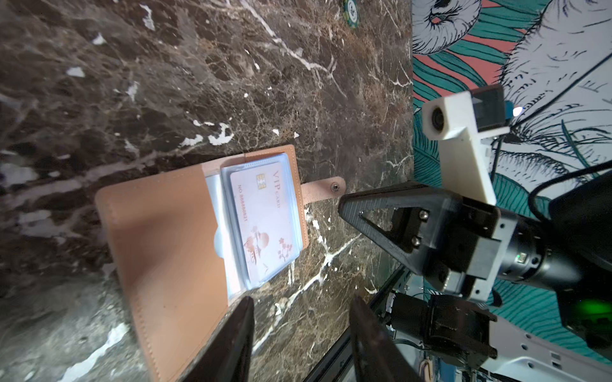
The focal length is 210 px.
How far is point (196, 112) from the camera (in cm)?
15.0
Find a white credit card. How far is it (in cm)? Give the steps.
Location: (260, 190)
Edges: (255, 167), (278, 270)
Apparent size = sqrt((278 - 255)**2 + (270 - 167)**2) = 106 px
Actual size ~ 8.9 cm
Distance = focal length * actual size / apparent size = 210 * 8.9 / 106 = 17.6 cm
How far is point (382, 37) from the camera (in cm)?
40.3
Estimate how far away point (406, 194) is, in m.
0.17
